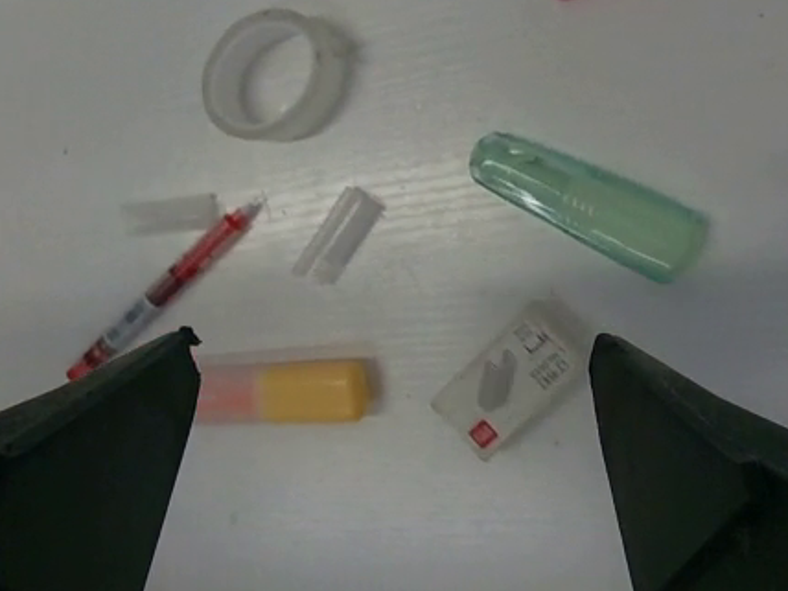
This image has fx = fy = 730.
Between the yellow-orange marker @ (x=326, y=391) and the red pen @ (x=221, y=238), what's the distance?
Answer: 7.8 centimetres
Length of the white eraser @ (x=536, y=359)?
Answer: 5.8 centimetres
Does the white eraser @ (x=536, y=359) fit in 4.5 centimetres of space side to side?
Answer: Yes
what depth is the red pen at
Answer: 29.9 centimetres
